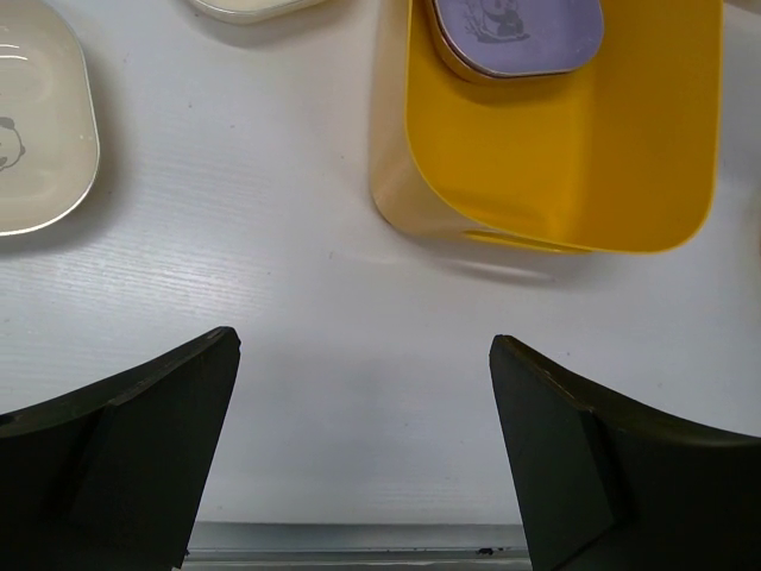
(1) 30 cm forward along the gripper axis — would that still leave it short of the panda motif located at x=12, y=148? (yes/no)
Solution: No.
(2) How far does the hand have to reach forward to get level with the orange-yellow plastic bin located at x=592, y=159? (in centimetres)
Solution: About 24.6 cm.
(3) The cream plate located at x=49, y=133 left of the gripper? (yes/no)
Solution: Yes.
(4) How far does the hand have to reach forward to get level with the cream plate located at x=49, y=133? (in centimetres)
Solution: About 17.4 cm.
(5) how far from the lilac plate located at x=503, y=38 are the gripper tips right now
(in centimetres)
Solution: About 32.4 cm.
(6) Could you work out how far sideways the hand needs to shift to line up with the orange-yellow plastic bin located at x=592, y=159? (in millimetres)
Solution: Right: 179 mm.
